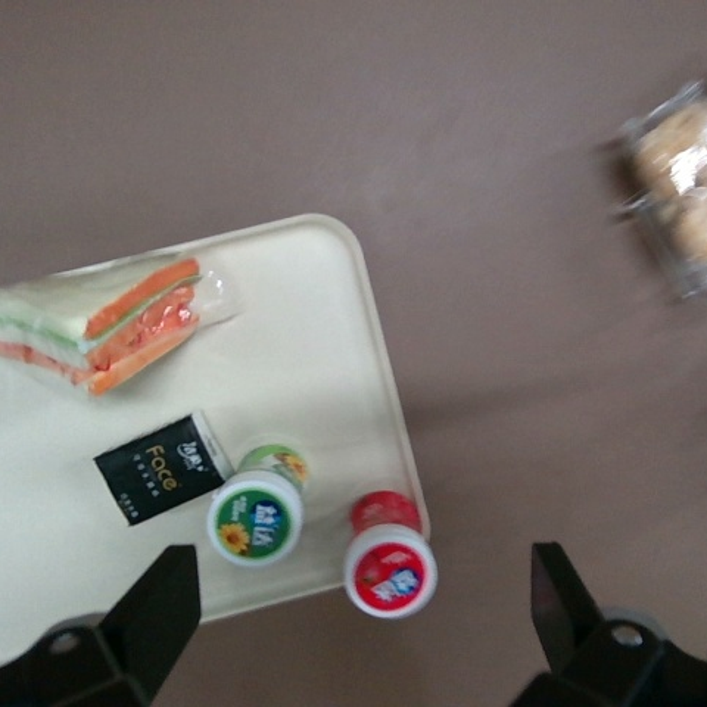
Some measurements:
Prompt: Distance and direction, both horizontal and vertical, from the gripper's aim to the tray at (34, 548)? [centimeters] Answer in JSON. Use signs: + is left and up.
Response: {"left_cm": 26.1, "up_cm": -12.0}

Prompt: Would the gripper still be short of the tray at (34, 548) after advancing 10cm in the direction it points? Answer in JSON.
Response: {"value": true}

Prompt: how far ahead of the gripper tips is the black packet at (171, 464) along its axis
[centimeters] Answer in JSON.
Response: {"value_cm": 21.9}

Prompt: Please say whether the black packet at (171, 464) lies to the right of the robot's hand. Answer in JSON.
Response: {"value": false}

